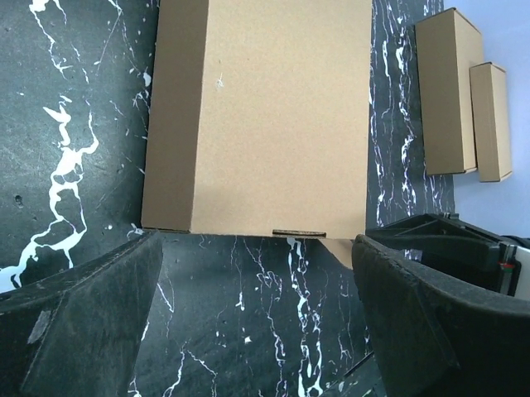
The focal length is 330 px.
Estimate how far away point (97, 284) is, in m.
0.091
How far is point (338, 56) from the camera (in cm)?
26.7
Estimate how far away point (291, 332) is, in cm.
31.3
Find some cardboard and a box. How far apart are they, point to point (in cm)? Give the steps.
Cardboard: at (258, 141), depth ≈ 20.4 cm
Box: at (489, 78), depth ≈ 53.7 cm
Gap across the image ≈ 42.1 cm
Depth gap = 53.7 − 20.4 = 33.3 cm
Straight-line distance = √(gap across the image² + depth gap²) = √(42.1² + 33.3²) = 53.7 cm
